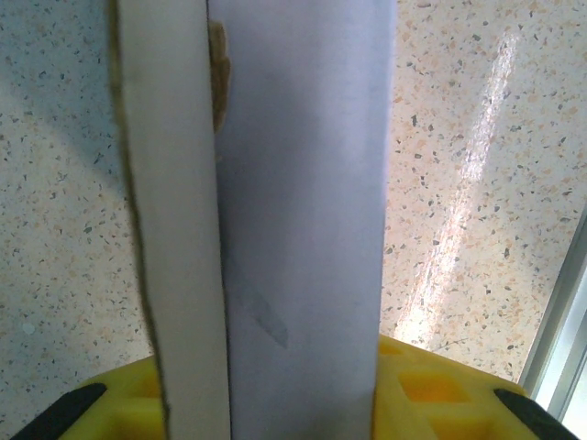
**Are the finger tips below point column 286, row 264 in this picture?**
Yes.

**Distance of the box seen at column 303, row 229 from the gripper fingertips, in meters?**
0.048 meters.

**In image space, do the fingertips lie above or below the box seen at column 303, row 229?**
Below.

